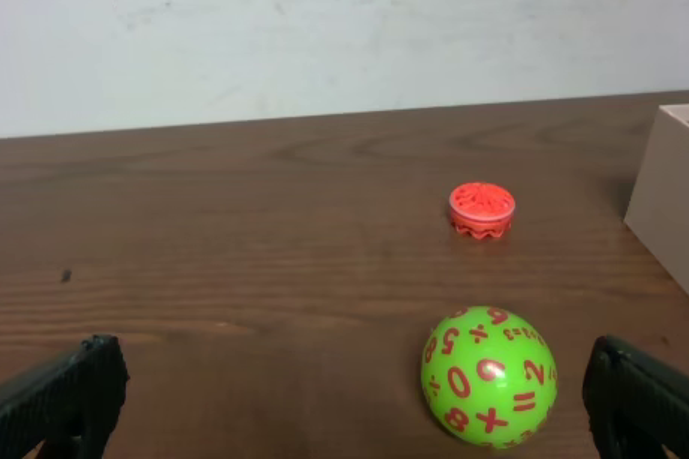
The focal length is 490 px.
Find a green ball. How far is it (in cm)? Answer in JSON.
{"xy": [487, 356], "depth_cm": 21.7}
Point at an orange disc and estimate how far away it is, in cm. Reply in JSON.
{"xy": [481, 201], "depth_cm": 39.1}
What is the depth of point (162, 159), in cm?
52.9
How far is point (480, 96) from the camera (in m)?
0.61
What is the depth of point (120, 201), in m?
0.46
